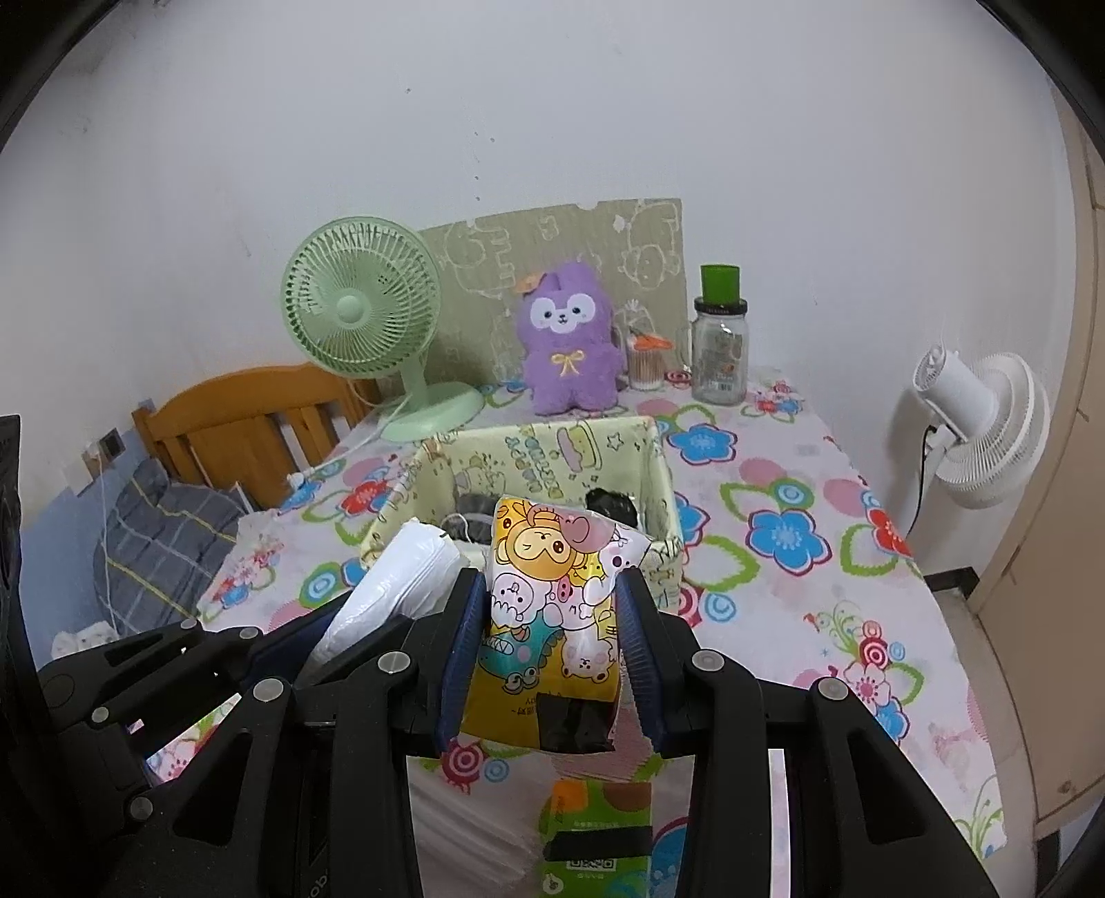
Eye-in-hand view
The purple plush toy is approximately 12.2 cm in width.
Of the purple plush toy and the cartoon-print tissue pack located at (543,687), nearest the camera position is the cartoon-print tissue pack.
In the real scene, the purple plush toy located at (573,362) and the cartoon-print tissue pack located at (543,687) are separated by 48.4 cm, point to point.
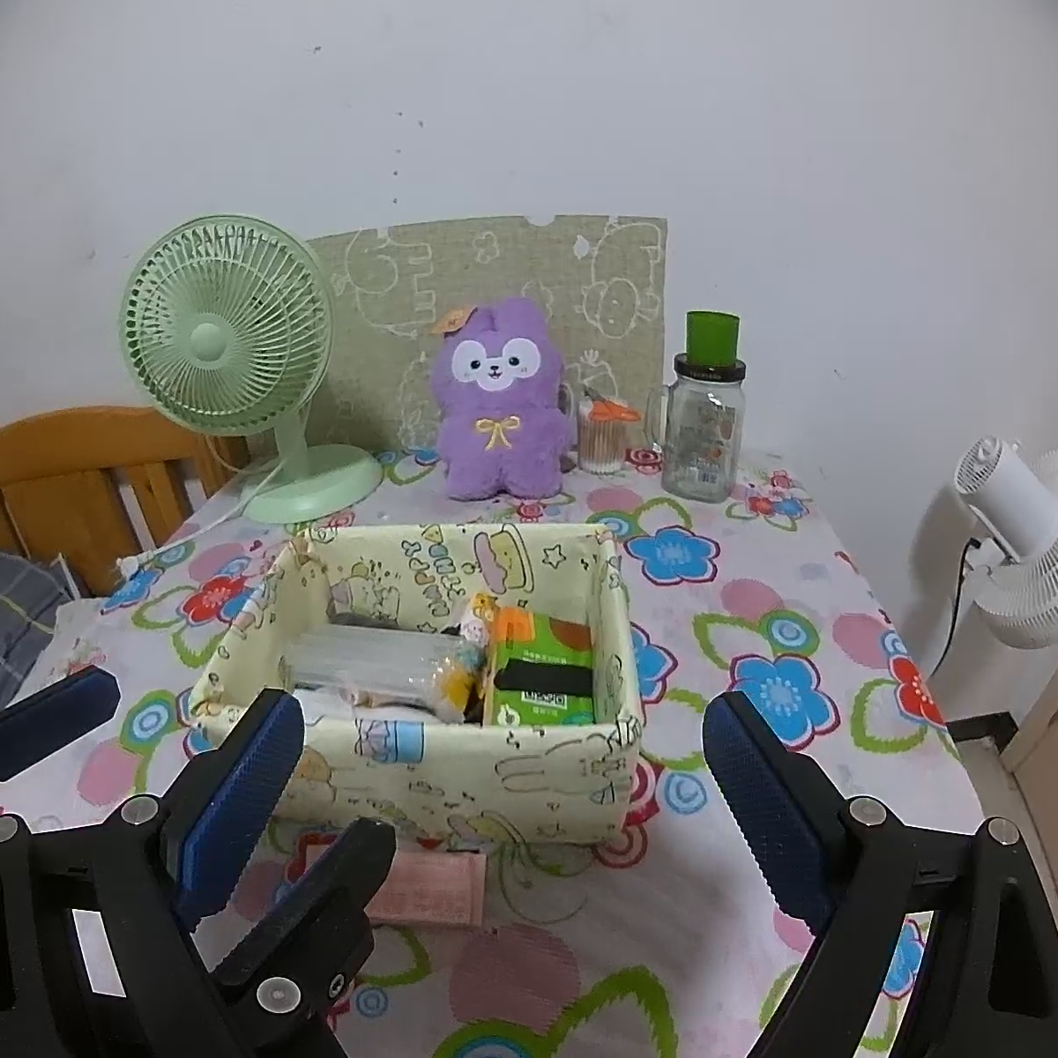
Of the green lid and the pale yellow fabric bin, nearest the camera position is the pale yellow fabric bin.
In the real scene, the green desk fan located at (229,316) and the pale yellow fabric bin located at (552,786) are separated by 42.3 cm, point to point.
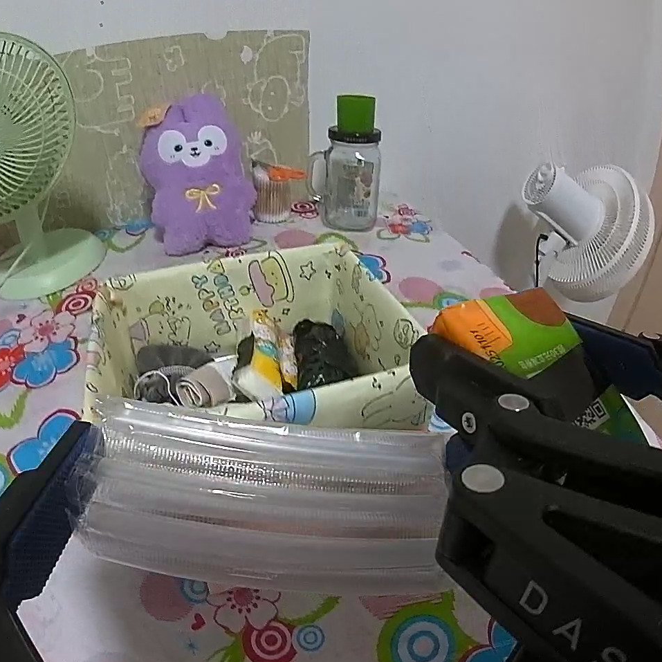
Of the yellow cartoon-print fabric bin and the green lid, nearest the camera position is the yellow cartoon-print fabric bin.
In the real scene, the purple plush toy located at (203,198) and the yellow cartoon-print fabric bin located at (196,305) are separated by 23.5 cm, point to point.
